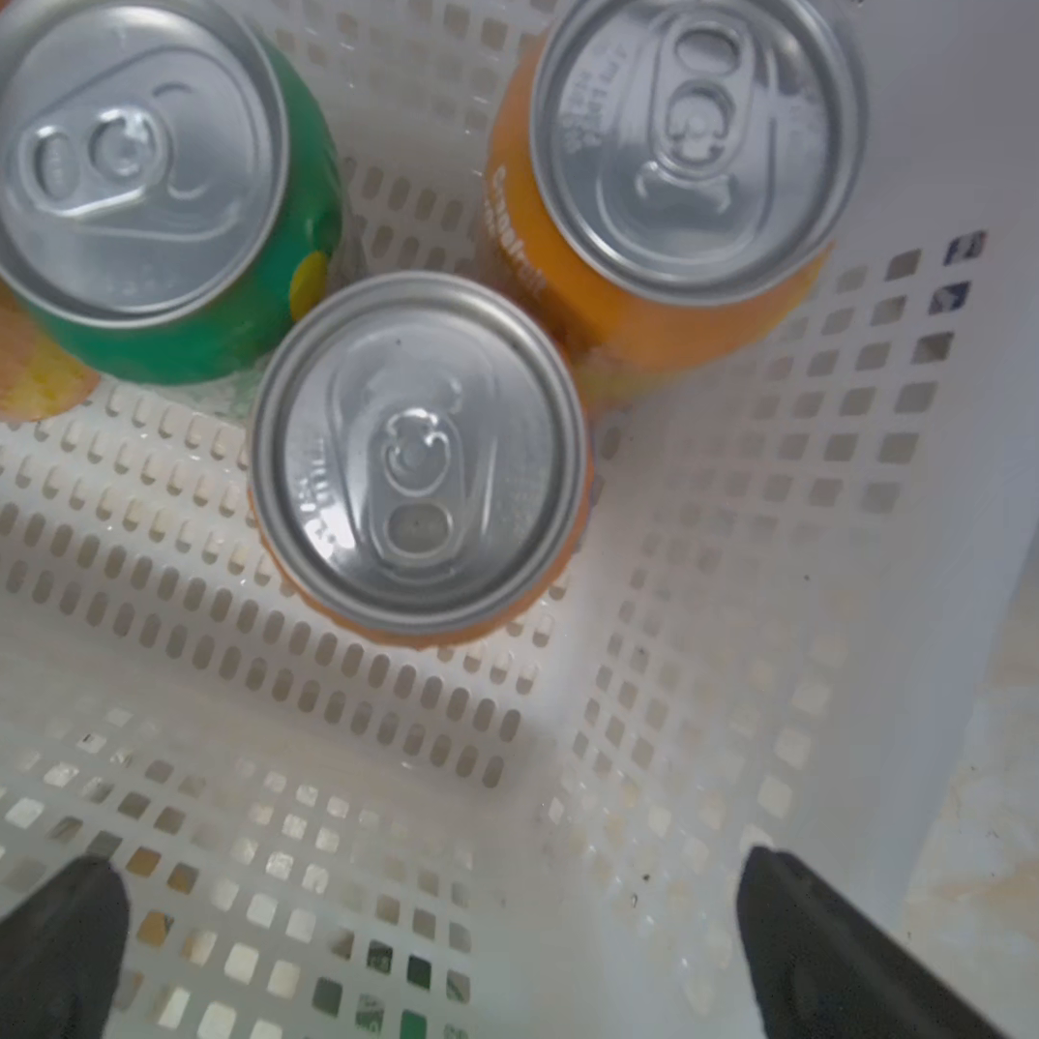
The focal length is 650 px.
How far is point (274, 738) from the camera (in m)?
0.215
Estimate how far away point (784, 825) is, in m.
0.134
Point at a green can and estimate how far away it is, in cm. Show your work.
Location: (147, 182)
Edge pixels: (40, 322), (257, 35)
Size in pixels = √((257 - 40)² + (322 - 35)²) = 360 px
Physical size ≈ 5.7 cm
Depth = focal length × physical size / size in pixels = 650 × 5.7 / 360 = 10.3 cm
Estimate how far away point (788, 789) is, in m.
0.136
